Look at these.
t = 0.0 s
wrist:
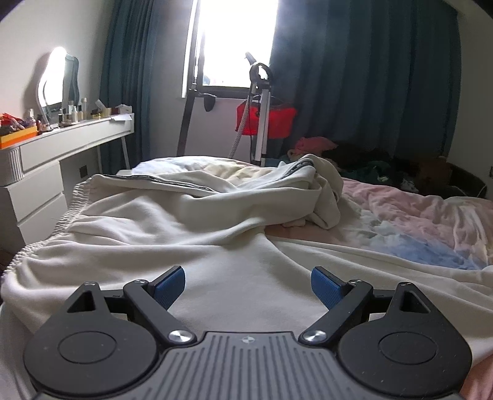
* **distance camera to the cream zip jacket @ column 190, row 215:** 39.3 centimetres
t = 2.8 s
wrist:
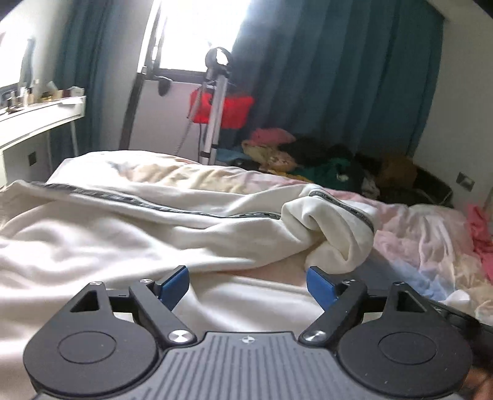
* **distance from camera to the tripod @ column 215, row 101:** 101.9 centimetres
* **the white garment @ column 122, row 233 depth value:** 29.4 centimetres
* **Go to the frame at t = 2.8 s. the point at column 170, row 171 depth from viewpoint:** 53.1 centimetres
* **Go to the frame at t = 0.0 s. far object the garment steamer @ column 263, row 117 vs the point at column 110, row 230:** the garment steamer @ column 263, row 117
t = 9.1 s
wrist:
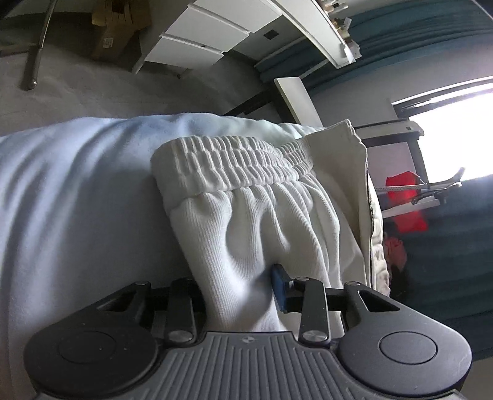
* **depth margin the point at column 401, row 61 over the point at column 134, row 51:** 28.3 centimetres
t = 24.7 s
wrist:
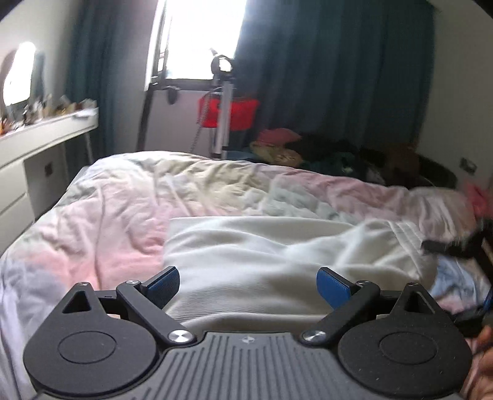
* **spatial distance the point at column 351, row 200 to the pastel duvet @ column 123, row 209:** 59.2 centimetres
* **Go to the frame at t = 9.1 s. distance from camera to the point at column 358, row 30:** 119.2 centimetres
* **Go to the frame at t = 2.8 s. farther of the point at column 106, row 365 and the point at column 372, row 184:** the point at column 372, row 184
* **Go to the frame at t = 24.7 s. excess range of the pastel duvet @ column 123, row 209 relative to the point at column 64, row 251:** 12.4 centimetres
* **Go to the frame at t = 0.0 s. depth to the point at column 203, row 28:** 143.8 centimetres
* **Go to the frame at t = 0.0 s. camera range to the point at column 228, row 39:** 149.2 centimetres
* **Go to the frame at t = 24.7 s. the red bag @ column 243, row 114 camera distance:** 127.8 centimetres
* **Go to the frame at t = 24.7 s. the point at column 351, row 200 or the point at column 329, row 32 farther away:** the point at column 329, row 32
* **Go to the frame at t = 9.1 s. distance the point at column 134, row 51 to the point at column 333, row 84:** 142.0 centimetres
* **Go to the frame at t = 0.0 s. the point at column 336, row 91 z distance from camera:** 148.2 centimetres
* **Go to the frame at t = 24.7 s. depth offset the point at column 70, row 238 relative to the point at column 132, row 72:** -113.8 centimetres
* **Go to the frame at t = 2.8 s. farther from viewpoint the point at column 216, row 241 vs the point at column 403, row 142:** the point at column 403, row 142
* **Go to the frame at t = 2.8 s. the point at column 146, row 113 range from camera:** 150.0 centimetres
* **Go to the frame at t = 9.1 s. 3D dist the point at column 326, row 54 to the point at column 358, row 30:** 55.5 centimetres
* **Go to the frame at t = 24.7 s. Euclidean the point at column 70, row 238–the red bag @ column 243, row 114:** 119.2 centimetres
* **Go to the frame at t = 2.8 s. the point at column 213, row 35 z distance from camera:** 132.6 centimetres
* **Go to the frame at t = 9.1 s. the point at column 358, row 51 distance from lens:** 119.1 centimetres
